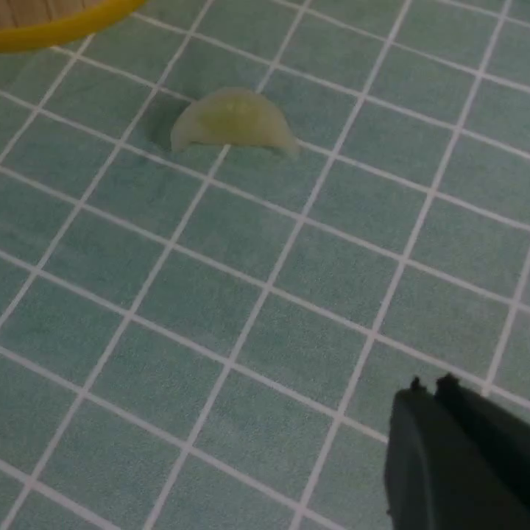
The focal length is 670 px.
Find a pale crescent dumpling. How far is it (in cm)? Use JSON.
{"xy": [235, 118], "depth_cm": 31.6}
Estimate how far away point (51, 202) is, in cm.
32.2
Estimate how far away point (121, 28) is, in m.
0.368
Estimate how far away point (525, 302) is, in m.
0.290
